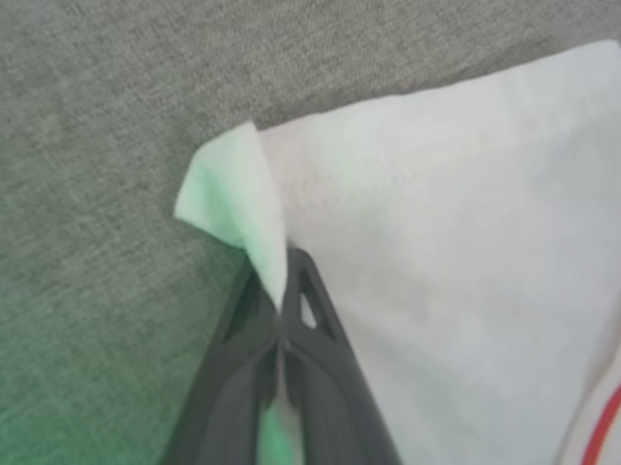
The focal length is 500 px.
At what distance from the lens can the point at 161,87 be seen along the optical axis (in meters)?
0.080

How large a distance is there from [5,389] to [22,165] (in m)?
0.033

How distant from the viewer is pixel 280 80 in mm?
88

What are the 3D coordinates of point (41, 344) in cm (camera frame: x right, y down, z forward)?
(-4.0, 1.7, 7.1)

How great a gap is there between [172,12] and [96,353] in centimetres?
5.7

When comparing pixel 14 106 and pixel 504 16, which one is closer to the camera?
pixel 14 106

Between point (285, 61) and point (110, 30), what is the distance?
30 millimetres

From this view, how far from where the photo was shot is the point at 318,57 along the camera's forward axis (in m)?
0.092

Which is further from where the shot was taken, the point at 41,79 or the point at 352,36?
the point at 352,36

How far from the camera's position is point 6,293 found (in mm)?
69

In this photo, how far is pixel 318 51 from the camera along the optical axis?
9.2 cm

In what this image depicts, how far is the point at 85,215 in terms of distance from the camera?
7.4 centimetres

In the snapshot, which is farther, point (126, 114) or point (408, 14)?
point (408, 14)

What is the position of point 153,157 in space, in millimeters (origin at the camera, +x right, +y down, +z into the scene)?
(-25, -12, 79)

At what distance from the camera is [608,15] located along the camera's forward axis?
0.127 meters

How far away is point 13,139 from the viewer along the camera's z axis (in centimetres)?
7.0

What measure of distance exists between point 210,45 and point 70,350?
5.5 centimetres

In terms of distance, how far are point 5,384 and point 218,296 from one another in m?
0.034

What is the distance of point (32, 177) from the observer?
7.1 cm

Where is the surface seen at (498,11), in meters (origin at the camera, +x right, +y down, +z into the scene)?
(0.043, -0.050, 0.111)
